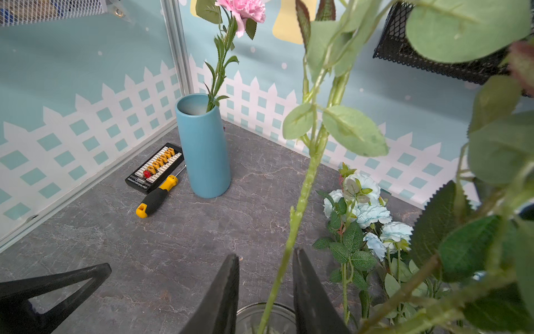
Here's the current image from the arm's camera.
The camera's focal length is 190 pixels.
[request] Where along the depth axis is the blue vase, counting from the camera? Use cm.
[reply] Around 33.8 centimeters.
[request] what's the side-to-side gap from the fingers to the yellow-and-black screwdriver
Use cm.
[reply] 24.0 centimeters left.
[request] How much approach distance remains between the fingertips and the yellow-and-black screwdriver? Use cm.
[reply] Around 26.2 centimeters.
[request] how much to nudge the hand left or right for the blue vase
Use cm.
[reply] 11.0 centimeters left.
